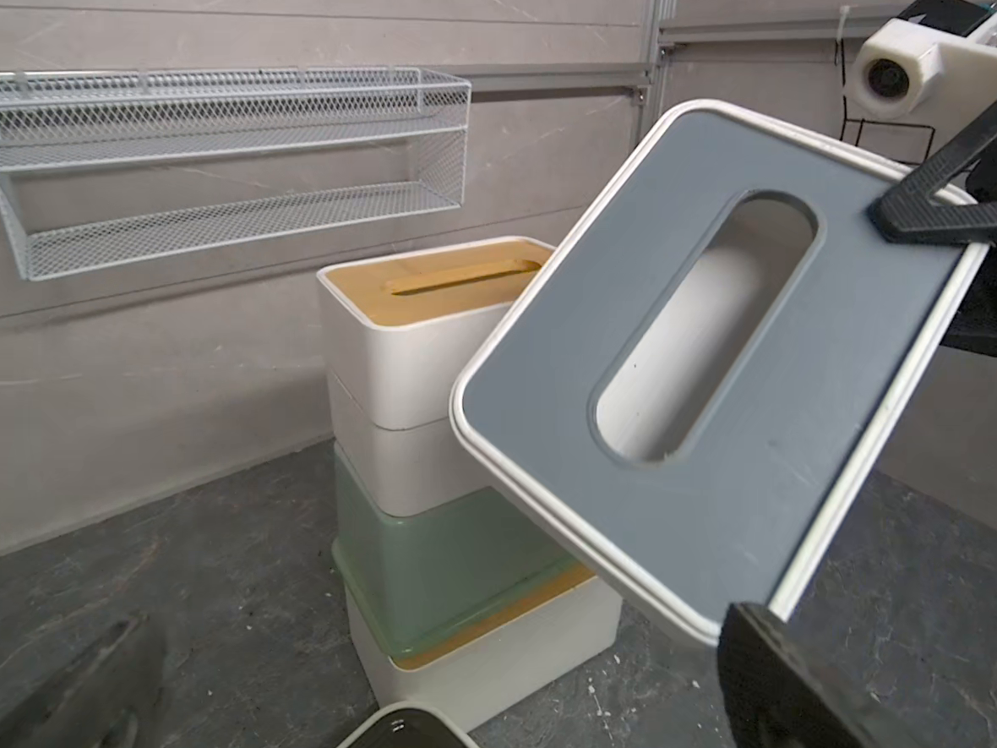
> If someone pokes the left side of the brown lid seen at 405,290 from the camera's perspective, does it slide farther or closer with respect to the grey lid seen at 692,508?
closer
> Scanning the image left to right, which of the grey lid seen at 692,508 or the brown lid seen at 405,290 would the arm reach last?
the grey lid
> Viewing this photo on a small screen that starts at the top and scrolls down, which of the brown lid seen at 405,290 or the grey lid seen at 692,508 comes into view first?
the brown lid
